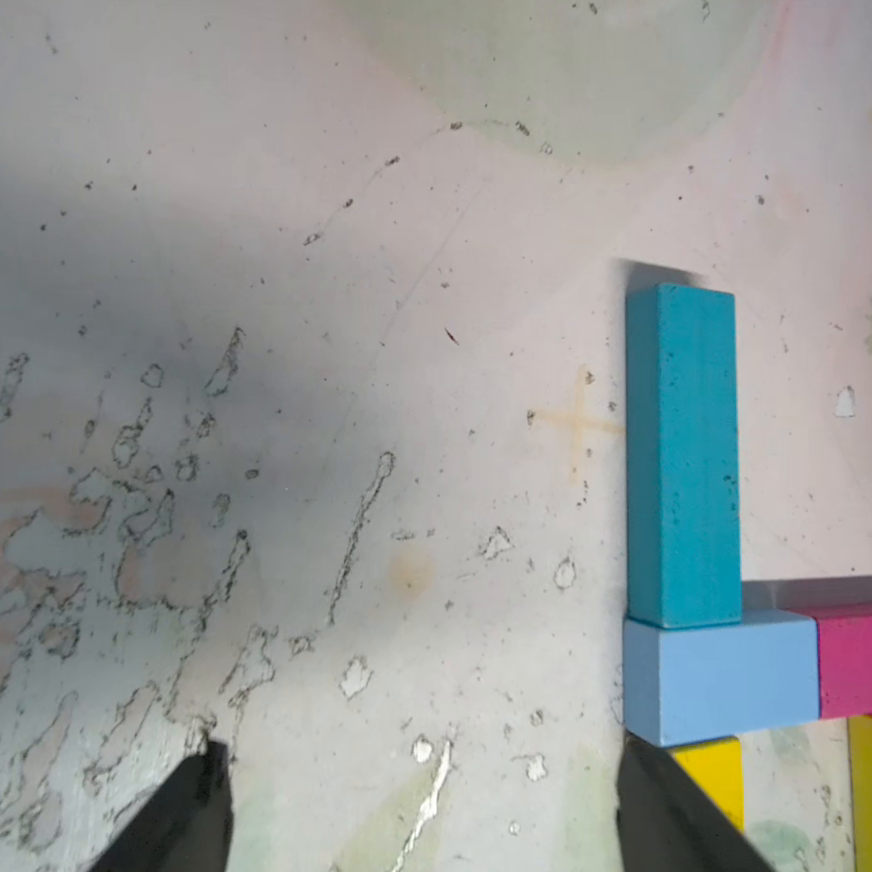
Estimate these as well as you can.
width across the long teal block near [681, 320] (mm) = 31
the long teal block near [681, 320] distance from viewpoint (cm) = 18
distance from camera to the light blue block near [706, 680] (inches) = 7
